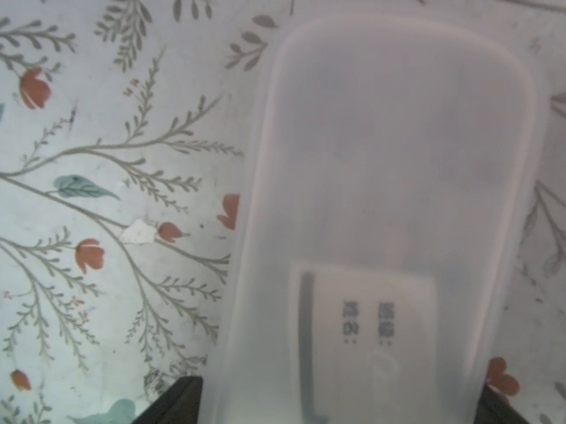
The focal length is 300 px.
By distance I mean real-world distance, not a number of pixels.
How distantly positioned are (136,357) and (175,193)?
0.194 feet

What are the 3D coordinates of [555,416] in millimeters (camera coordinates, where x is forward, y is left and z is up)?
(80, -88, -62)

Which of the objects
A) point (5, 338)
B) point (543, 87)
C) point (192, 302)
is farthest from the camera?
point (5, 338)

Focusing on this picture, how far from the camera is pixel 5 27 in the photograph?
0.397 ft

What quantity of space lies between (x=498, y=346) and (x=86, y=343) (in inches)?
5.77

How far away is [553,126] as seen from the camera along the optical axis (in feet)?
0.25

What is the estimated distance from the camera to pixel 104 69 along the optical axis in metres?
0.11

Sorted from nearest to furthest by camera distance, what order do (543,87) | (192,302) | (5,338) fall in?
1. (543,87)
2. (192,302)
3. (5,338)

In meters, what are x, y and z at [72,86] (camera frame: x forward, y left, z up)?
(0.116, 0.071, 0.040)

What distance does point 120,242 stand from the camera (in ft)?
0.38

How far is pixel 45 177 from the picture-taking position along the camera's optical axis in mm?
121

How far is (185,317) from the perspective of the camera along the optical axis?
0.11 m

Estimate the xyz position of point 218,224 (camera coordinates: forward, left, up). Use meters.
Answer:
(0.105, 0.021, -0.004)

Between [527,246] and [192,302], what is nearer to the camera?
[527,246]

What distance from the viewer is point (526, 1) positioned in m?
0.08

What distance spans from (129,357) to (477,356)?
4.84 inches

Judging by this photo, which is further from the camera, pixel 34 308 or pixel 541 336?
pixel 34 308

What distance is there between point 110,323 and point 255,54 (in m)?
0.10

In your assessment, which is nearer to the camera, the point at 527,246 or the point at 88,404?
the point at 527,246

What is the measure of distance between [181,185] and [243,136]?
0.03 meters

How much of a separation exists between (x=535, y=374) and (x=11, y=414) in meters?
0.20

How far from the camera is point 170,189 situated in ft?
0.36

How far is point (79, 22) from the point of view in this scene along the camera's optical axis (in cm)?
11.4
